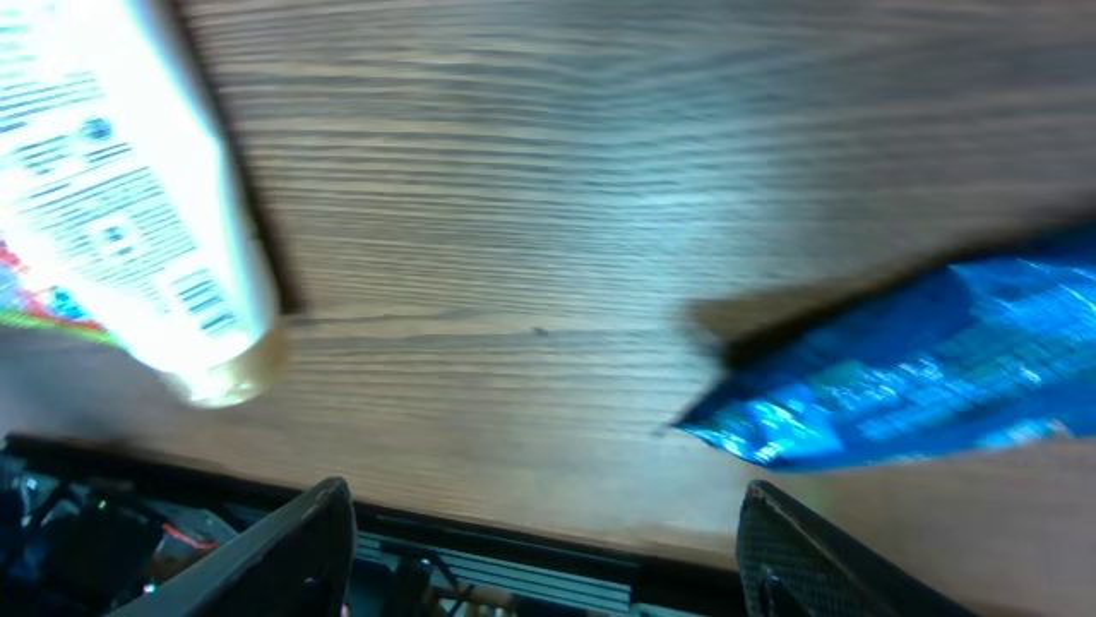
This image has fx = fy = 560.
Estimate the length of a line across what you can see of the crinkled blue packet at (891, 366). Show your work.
Physical size ≈ 4.7 cm
Edge pixels: (881, 296), (906, 460)
Size in pixels = √((906 − 881)² + (460 − 296)²) = 166 px
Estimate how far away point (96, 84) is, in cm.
13.8
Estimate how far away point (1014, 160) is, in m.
0.124
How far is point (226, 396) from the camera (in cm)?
21.0
